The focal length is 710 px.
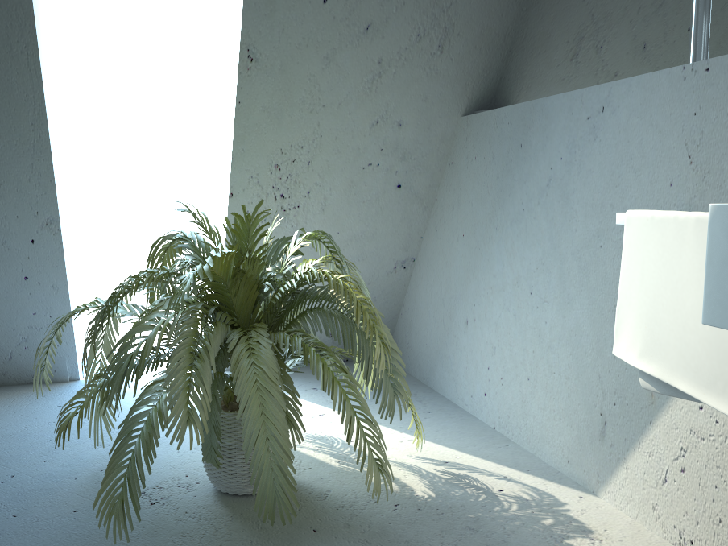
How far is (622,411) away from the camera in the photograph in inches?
80.7

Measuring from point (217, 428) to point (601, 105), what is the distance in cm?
143

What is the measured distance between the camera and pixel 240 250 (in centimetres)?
207

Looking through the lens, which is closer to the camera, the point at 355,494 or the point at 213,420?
the point at 213,420

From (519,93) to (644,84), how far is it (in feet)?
2.85

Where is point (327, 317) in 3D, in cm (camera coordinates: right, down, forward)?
(-10, 13, 203)

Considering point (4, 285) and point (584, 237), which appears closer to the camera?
point (584, 237)

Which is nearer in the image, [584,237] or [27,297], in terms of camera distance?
[584,237]

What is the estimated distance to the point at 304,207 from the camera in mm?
3093

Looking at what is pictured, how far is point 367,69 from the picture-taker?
8.91 feet

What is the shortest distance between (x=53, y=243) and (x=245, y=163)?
2.81 ft

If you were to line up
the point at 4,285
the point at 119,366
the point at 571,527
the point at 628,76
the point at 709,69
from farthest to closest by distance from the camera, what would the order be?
1. the point at 4,285
2. the point at 628,76
3. the point at 571,527
4. the point at 119,366
5. the point at 709,69

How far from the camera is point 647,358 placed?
5.37 ft

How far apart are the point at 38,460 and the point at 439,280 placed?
1782mm

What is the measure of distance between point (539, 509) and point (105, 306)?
4.47 ft

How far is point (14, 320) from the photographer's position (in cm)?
312

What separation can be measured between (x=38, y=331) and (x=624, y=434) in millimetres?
2504

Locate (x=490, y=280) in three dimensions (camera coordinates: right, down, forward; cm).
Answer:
(49, 3, 278)

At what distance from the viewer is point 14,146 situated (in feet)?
8.41

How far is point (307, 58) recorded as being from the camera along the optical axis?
8.60ft

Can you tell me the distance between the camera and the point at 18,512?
2.03m

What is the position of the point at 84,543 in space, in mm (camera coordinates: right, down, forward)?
(-734, 710, 1850)

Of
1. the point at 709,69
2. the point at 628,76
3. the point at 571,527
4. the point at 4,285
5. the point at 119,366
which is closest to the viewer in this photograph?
the point at 709,69
